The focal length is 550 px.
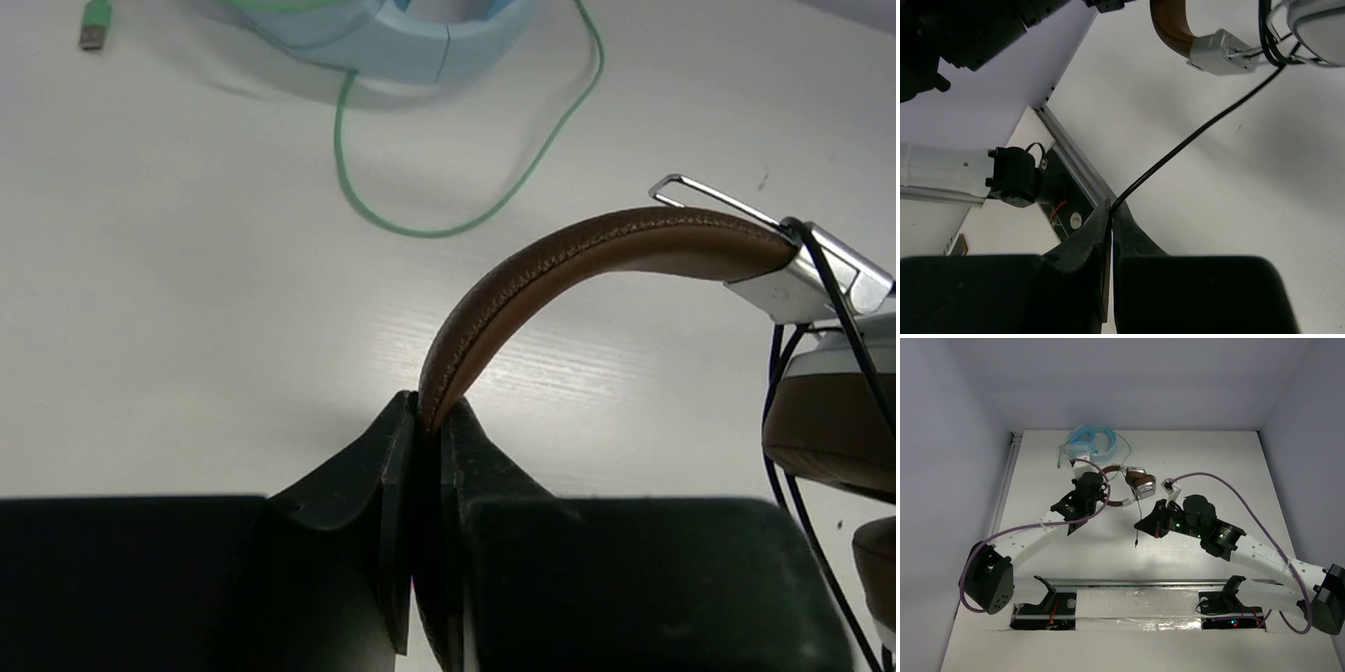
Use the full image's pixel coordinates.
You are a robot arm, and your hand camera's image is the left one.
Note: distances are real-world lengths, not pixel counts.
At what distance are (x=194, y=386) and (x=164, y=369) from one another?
0.017m

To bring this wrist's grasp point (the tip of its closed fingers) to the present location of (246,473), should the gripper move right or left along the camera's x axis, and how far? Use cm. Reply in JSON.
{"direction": "left", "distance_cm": 10.0}

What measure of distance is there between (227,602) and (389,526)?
0.149 feet

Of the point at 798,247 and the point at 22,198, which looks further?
the point at 22,198

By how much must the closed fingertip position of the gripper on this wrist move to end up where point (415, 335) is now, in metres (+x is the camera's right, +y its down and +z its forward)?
(-0.015, -0.021, 0.168)

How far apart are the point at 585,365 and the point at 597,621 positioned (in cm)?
31.8

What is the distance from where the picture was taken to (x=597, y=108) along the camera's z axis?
385mm

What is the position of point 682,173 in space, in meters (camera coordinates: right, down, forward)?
(0.166, -0.123, 0.392)

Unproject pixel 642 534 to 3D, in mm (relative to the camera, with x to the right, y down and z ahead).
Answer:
(12, 12, 33)

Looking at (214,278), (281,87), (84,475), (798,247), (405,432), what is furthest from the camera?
(281,87)

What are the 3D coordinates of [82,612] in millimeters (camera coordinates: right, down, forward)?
(-21, 15, 31)

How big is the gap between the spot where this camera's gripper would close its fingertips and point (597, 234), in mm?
62

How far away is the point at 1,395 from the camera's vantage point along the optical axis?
0.260 meters

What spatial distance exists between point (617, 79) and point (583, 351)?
0.207 meters

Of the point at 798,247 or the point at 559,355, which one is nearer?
the point at 798,247

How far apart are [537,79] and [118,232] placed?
0.924ft

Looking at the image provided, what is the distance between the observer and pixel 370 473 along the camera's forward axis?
8.9cm

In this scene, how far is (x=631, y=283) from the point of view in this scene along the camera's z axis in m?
0.360

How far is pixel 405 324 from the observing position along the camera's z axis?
31.7 cm

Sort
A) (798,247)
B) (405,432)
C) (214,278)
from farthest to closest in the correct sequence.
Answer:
(214,278), (798,247), (405,432)

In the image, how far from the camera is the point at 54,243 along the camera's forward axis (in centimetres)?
28.0

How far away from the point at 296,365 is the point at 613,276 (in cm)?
20.8

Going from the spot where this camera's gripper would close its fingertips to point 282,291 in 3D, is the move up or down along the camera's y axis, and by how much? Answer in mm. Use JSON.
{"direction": "up", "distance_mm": 45}

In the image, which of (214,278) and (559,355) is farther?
(559,355)

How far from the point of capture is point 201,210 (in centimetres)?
30.2

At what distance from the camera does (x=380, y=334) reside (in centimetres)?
31.2

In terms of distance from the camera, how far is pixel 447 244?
33.4 centimetres
